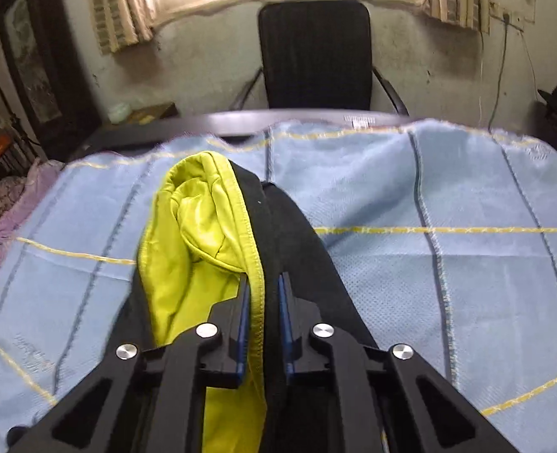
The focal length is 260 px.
Operator: What's the depth to the black chair at (314, 56) (centimeters)? Just the number.
Robot: 80.2
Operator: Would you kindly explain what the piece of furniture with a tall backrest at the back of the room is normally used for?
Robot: It is a chair, which is normally used for sitting on.
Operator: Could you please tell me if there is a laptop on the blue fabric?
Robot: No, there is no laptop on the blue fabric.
Operator: How far would I have to move to get from the black chair at (314, 56) to point (306, 174) in a straight line (centimeters)? Just the number.
Robot: 83.2
Operator: Report the depth value at point (298, 3). (Unit: centimeters) Just the number.
Robot: 67.0
Operator: Depth comparison between point (385, 102) and point (372, 52): which is farther?
Robot: point (385, 102)
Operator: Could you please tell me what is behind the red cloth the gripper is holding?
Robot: The cloth at the gripper is actually bright yellow-green and black, not red, and a blue fabric is behind it.
